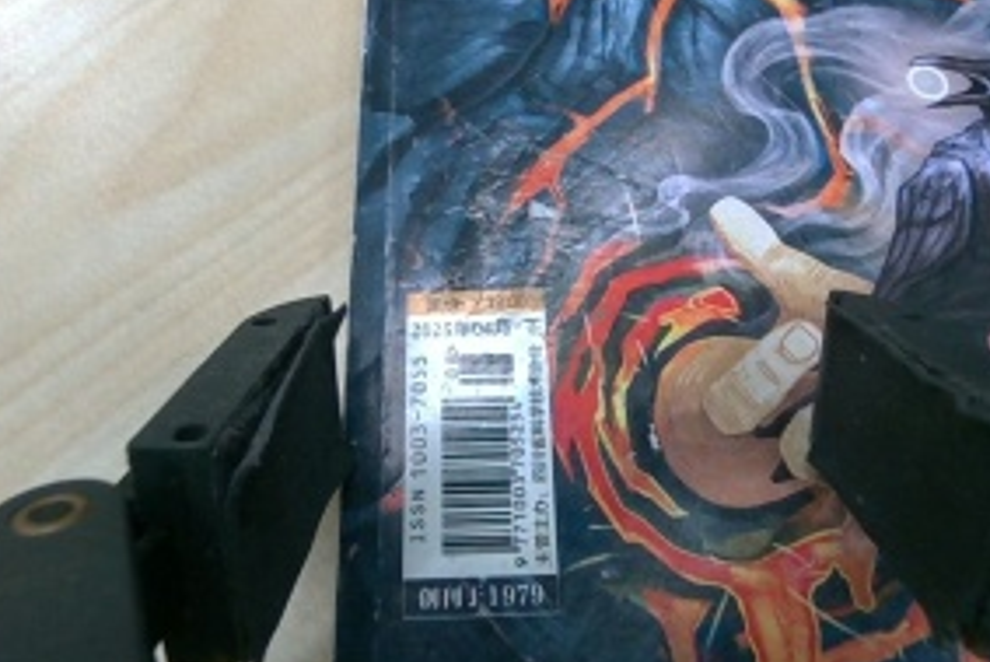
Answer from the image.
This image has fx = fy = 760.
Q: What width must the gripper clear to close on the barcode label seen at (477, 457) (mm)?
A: 18
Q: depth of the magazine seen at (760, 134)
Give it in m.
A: 0.114
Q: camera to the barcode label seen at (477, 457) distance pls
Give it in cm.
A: 9.4
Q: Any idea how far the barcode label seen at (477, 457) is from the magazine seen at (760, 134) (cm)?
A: 6.4
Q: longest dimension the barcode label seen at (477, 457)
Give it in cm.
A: 4.0
